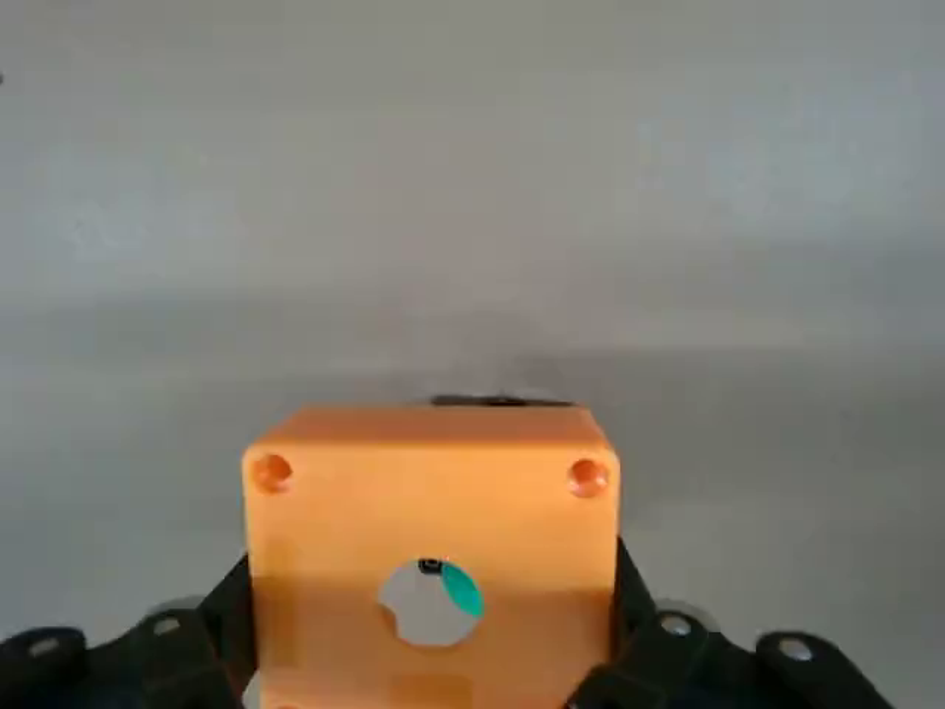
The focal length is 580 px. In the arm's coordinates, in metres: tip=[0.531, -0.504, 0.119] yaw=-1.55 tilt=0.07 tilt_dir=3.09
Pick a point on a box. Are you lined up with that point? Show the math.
Box: pixel (427, 510)
Spot straight below the gripper: (444, 548)
Offset right in the picture ≈ 0.000 m
Offset up in the picture ≈ 0.028 m
Picture right, in the arm's axes = (cos(yaw), sin(yaw)) = (cos(-1.55), sin(-1.55)) = (0.021, -1.000)
Picture up, in the arm's axes = (-sin(yaw), cos(yaw)) = (1.000, 0.021)
Move = offset right × picture right + offset up × picture up = 0.000 × (0.021, -1.000) + 0.028 × (1.000, 0.021) = (0.028, 0.001) m
New position = tip + move = (0.531, -0.504) + (0.028, 0.001) = (0.559, -0.503) m
Length of the move = √(0.028² + 0.001²) = 0.028 m
Lined up (within 0.02 m)? 0.028 ≥ 0.02, so no
